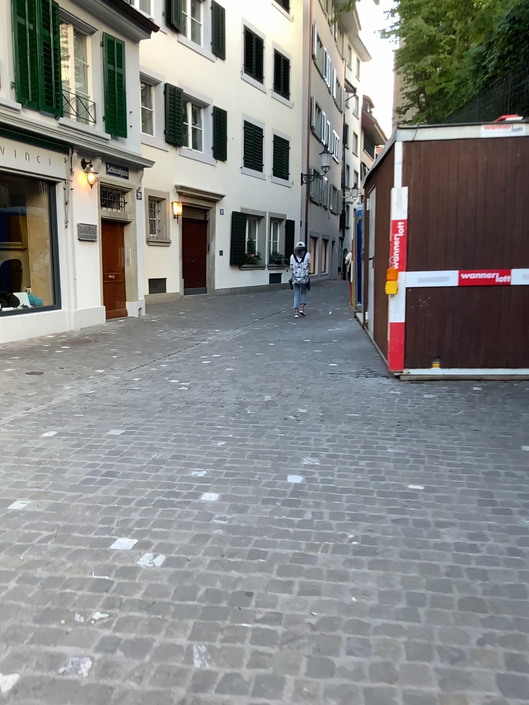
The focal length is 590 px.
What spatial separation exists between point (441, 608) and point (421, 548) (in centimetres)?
44

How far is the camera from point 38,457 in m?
3.78

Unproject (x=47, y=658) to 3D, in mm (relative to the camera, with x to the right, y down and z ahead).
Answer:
(-687, 995, 1859)

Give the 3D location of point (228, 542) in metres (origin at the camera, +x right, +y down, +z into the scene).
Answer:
(-0.15, 0.88, 2.62)

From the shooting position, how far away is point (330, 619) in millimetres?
2037

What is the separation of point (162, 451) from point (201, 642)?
2.00 m

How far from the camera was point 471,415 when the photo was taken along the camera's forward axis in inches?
177

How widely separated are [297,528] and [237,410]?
7.06ft

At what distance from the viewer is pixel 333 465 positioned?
353 centimetres

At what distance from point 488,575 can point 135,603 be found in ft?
4.46

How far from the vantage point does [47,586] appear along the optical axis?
2285 mm

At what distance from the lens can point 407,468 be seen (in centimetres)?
344

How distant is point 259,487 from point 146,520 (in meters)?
0.67

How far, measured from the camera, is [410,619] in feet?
6.66

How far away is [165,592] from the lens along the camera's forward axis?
223 cm

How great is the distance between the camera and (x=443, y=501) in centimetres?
297

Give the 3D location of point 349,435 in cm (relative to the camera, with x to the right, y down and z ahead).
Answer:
(61, 63, 410)
